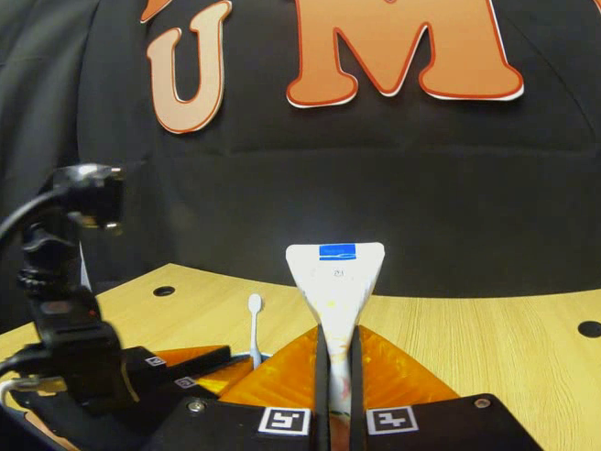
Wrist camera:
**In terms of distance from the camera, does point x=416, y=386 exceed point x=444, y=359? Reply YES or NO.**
NO

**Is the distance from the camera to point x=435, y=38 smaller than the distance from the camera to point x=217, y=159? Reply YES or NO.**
YES

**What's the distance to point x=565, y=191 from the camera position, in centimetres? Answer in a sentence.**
The z-distance from the camera to point x=565, y=191 is 29.6 centimetres.

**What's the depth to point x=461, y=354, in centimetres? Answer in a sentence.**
In camera coordinates, point x=461, y=354 has a depth of 33.3 centimetres.

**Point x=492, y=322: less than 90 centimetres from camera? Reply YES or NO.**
YES

